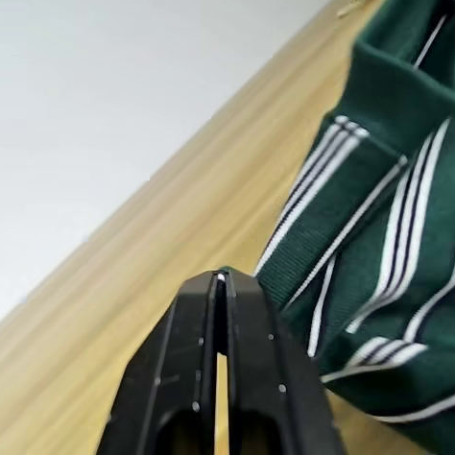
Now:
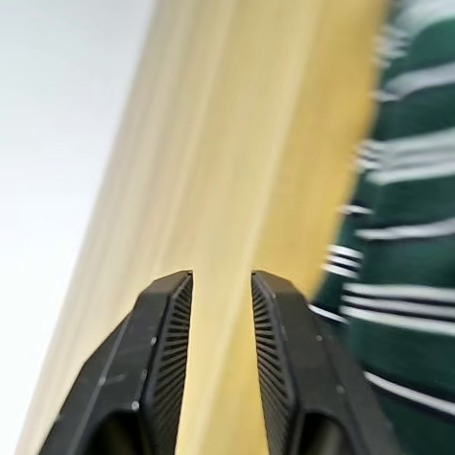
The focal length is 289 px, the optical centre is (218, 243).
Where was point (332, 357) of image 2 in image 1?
on the gripper
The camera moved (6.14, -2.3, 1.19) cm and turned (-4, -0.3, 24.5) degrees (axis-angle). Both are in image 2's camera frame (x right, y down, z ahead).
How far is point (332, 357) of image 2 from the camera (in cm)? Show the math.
Same point in image 1: it moves with the camera, so can't triangulate
Depth by eye: about 5.9 cm
